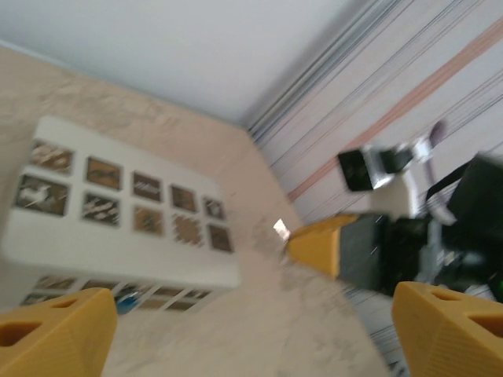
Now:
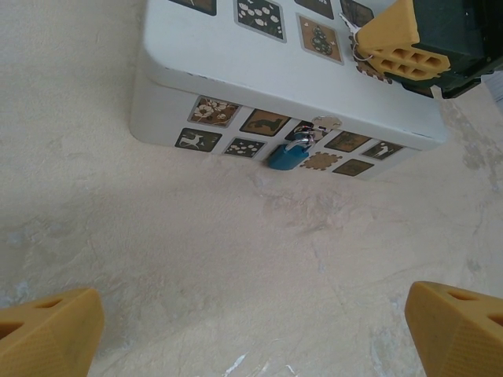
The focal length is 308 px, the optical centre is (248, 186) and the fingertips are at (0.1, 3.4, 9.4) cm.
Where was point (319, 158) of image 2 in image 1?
[150, 302]
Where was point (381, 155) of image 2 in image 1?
[198, 296]
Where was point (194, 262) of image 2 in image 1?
out of view
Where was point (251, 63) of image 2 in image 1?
[87, 249]
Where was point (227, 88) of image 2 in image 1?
[65, 270]
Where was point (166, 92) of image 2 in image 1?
[14, 274]
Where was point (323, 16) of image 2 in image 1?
[154, 203]
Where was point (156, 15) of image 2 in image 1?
[15, 224]
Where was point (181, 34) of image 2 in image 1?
[32, 236]
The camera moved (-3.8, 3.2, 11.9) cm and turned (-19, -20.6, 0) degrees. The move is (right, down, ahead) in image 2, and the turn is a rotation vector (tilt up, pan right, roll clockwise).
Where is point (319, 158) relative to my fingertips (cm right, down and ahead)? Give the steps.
Same point in image 1: (150, 302)
Lens distortion: small
With the camera's turn undone = (150, 302) rotated by (19, 20.6, 0) degrees = (267, 191)
Shift in x = 267 - 319 = -52 px
Pixels from centre = 267 - 248 = 19 px
Depth = (focal length × move right - pixels from centre × move ahead) / shift = (308 × (-3.8) - 19 × 11.9) / (-52) = (-1170.4 - 226.1) / (-52) = -1396.5 / (-52) = 26.9 cm
Right of the camera = (x - centre x) × depth / focal length = (319 - 248) × 26.9 / 308 = 6.2 cm
Down from the camera = (y - centre y) × depth / focal length = (158 - 186) × 26.9 / 308 = -2.4 cm
From the fingertips = (right, down, depth) - fingertips = (6.2, -2.4, 26.9) - (0.1, 3.4, 9.4) = (6.1, -5.8, 17.5) cm
If I closed now, would that point be between the fingertips? no
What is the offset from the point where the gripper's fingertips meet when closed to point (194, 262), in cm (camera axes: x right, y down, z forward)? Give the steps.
Same point in image 1: out of view, so can't triangulate
Estimated depth ≈ 20.6 cm
Right of the camera = (x - centre x) × depth / focal length = (194 - 248) × 20.6 / 308 = -3.6 cm
Down from the camera = (y - centre y) × depth / focal length = (262 - 186) × 20.6 / 308 = 5.1 cm
From the fingertips = (right, down, depth) - fingertips = (-3.6, 5.1, 20.6) - (0.1, 3.4, 9.4) = (-3.7, 1.7, 11.2) cm
If I closed now, would that point be between the fingertips? no
